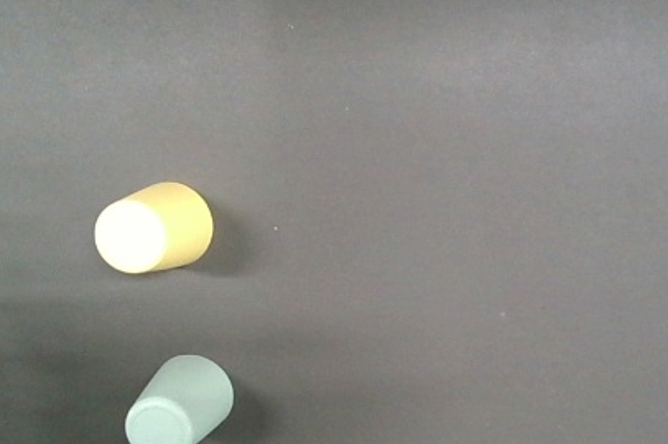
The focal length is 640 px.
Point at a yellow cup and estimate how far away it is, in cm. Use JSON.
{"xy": [155, 229], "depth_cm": 48.7}
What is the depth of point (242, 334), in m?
0.587
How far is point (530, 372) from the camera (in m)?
0.586
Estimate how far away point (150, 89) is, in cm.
54.5
